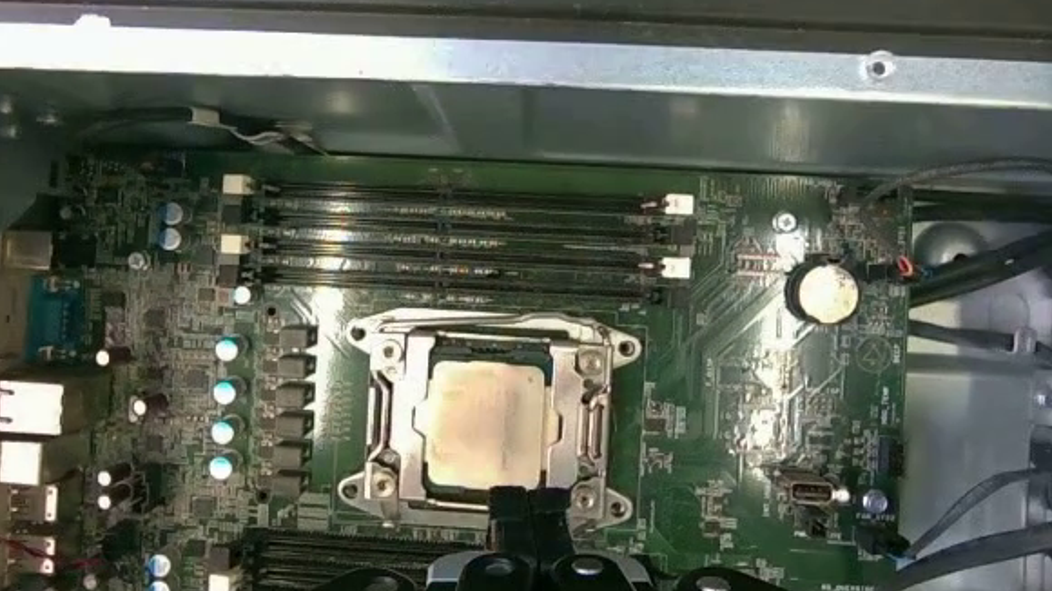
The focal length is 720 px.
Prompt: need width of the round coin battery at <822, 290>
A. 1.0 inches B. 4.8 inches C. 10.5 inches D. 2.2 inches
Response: A.

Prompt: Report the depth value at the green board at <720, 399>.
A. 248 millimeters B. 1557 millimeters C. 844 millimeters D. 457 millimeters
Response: A.

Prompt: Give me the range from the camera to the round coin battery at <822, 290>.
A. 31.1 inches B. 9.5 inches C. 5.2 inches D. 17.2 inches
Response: B.

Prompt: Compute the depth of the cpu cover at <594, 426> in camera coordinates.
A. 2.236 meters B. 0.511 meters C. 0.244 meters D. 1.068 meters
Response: C.

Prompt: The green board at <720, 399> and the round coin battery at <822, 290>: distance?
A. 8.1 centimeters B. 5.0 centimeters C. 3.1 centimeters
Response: B.

